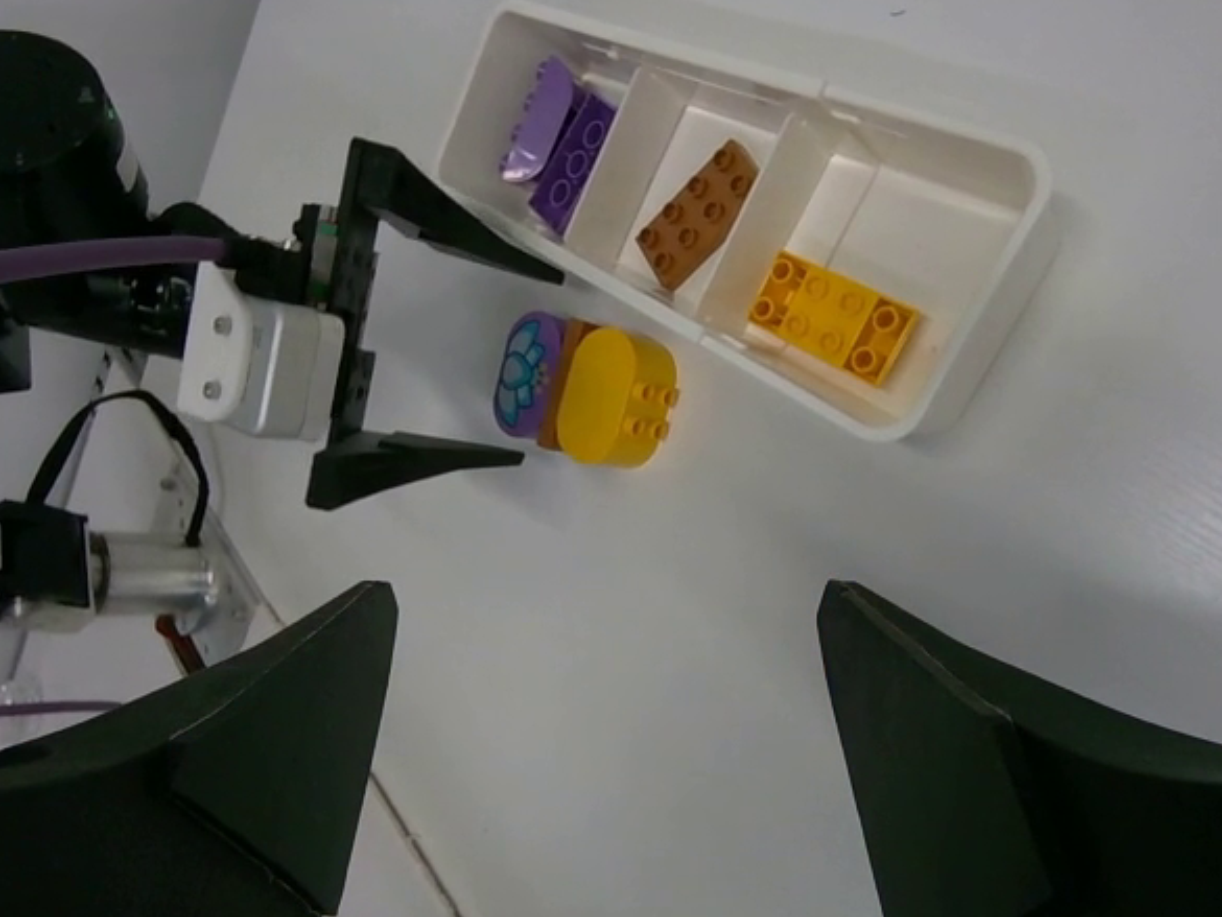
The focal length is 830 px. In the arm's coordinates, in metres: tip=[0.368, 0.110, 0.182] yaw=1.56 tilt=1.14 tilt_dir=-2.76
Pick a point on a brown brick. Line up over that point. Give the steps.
Brown brick: at (694, 199)
Going straight down, the gripper lands at: (950, 598)
Gap right in the picture ≈ -0.095 m
Gap up in the picture ≈ 0.177 m
Picture right, in the arm's axes = (cos(yaw), sin(yaw)) = (cos(1.56), sin(1.56)) = (0.011, 1.000)
Picture up, in the arm's axes = (-sin(yaw), cos(yaw)) = (-1.000, 0.011)
Move = gap right × picture right + gap up × picture up = -0.095 × (0.011, 1.000) + 0.177 × (-1.000, 0.011) = (-0.178, -0.093) m
New position = tip + move = (0.368, 0.110) + (-0.178, -0.093) = (0.190, 0.017) m
Distance to move = √((-0.178)² + (-0.093)²) = 0.201 m
Lined up to begin with (within 0.02 m)? 0.201 ≥ 0.02, so no
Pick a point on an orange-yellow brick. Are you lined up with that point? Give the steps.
Orange-yellow brick: at (836, 312)
Going straight down, the gripper lands at: (950, 598)
Gap right in the picture ≈ -0.029 m
Gap up in the picture ≈ 0.108 m
Picture right, in the arm's axes = (cos(yaw), sin(yaw)) = (cos(1.56), sin(1.56)) = (0.011, 1.000)
Picture up, in the arm's axes = (-sin(yaw), cos(yaw)) = (-1.000, 0.011)
Move = gap right × picture right + gap up × picture up = -0.029 × (0.011, 1.000) + 0.108 × (-1.000, 0.011) = (-0.108, -0.028) m
New position = tip + move = (0.368, 0.110) + (-0.108, -0.028) = (0.260, 0.082) m
Distance to move = √((-0.108)² + (-0.028)²) = 0.112 m
Lined up (within 0.02 m)? 0.112 ≥ 0.02, so no
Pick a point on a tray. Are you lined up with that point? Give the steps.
Tray: at (982, 157)
Going straight down, the gripper lands at: (950, 598)
Gap right in the picture ≈ 0.035 m
Gap up in the picture ≈ 0.135 m
Picture right, in the arm's axes = (cos(yaw), sin(yaw)) = (cos(1.56), sin(1.56)) = (0.011, 1.000)
Picture up, in the arm's axes = (-sin(yaw), cos(yaw)) = (-1.000, 0.011)
Move = gap right × picture right + gap up × picture up = 0.035 × (0.011, 1.000) + 0.135 × (-1.000, 0.011) = (-0.135, 0.036) m
New position = tip + move = (0.368, 0.110) + (-0.135, 0.036) = (0.233, 0.146) m
Distance to move = √((-0.135)² + 0.036²) = 0.140 m
Lined up (within 0.02 m)? 0.140 ≥ 0.02, so no
